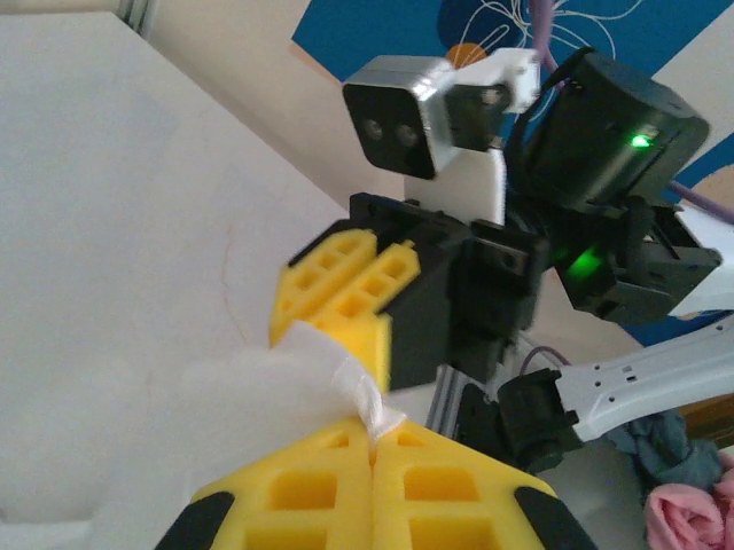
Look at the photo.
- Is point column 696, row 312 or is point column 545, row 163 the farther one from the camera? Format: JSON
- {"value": "point column 696, row 312"}
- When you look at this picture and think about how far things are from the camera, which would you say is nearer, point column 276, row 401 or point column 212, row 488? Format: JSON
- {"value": "point column 212, row 488"}
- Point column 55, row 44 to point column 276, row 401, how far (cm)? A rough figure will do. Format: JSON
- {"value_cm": 65}
